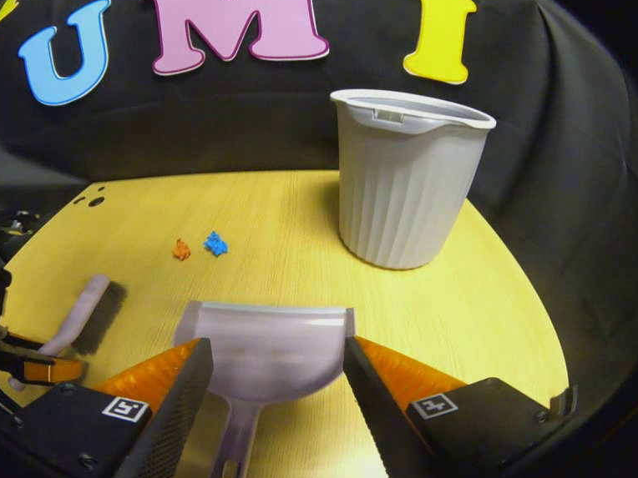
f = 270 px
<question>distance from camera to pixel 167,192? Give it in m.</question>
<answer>roughly 0.566 m</answer>
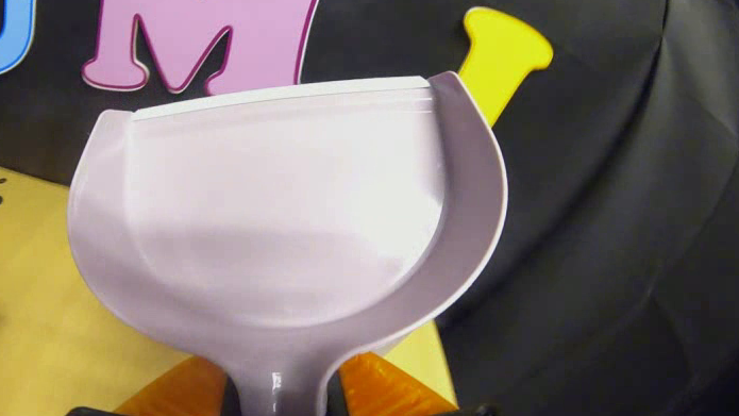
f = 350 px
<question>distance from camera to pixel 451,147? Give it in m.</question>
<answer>roughly 0.178 m</answer>
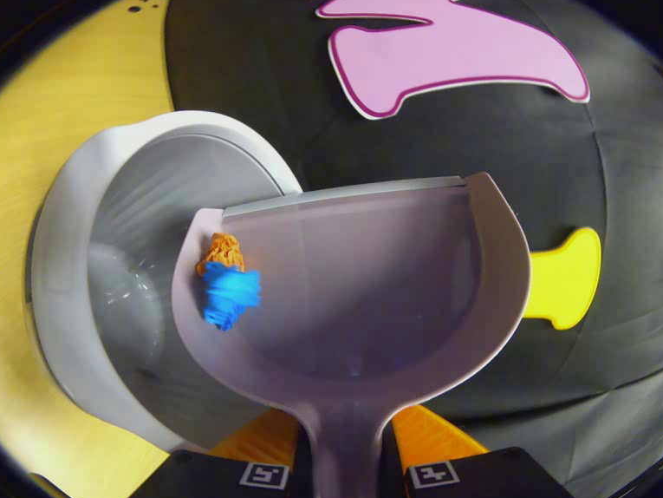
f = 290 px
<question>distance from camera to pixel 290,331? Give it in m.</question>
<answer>roughly 0.164 m</answer>
